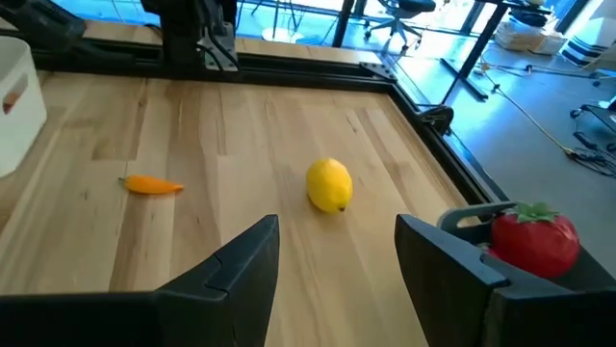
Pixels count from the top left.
**Question:** To shift a digital zoom from framing the small orange pepper seen at (141, 184) to framing the red toy tomato seen at (535, 241), which horizontal direction must the view pan in the image, left or right?
**Answer:** right

**Question:** If the small orange pepper seen at (141, 184) were shoved straight toward the lemon seen at (328, 177), which way would it slide in the camera's view, left or right?
**Answer:** right

**Question:** A lid slides in horizontally and hides the red toy tomato seen at (535, 241) only after hiding the lemon seen at (328, 177). From which side of the image does it enter: left or right?
**Answer:** left

**Question:** A horizontal line sweeps down the photo from the top edge. Which of the red toy tomato seen at (535, 241) or the lemon seen at (328, 177) does it touch first?
**Answer:** the lemon

